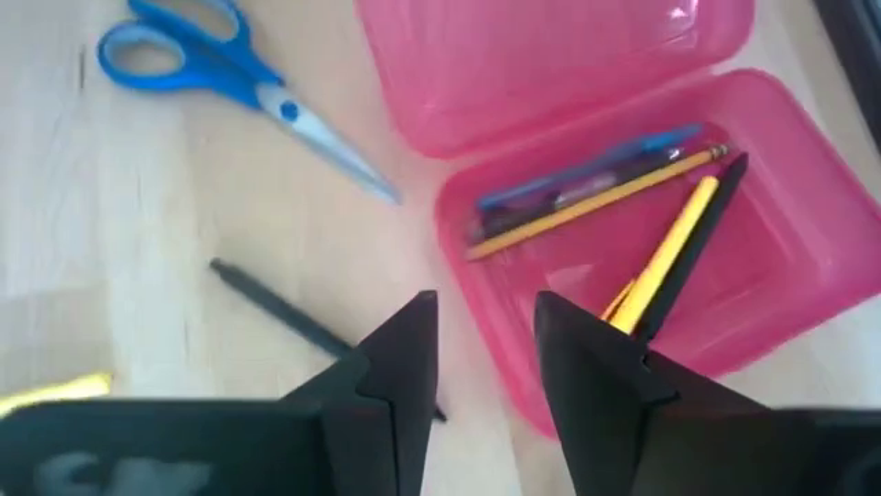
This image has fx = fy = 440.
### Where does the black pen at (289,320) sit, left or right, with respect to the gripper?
Left.

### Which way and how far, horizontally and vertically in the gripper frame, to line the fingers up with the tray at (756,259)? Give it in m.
0.177 metres right, then 0.043 metres down.

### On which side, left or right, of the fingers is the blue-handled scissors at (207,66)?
Left.

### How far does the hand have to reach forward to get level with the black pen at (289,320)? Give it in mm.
Approximately 95 millimetres.

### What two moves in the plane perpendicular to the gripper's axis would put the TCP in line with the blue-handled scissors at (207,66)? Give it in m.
0.136 metres left, then 0.063 metres up.

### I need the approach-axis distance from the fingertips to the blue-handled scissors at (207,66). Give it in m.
Approximately 0.158 metres.

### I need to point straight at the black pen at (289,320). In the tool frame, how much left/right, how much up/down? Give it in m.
0.085 metres left, then 0.055 metres down.

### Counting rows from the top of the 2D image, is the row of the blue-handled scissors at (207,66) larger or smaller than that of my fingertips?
Smaller.

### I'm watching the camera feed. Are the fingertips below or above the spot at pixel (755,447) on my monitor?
Above.

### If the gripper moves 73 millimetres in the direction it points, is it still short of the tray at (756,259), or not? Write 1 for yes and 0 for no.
1

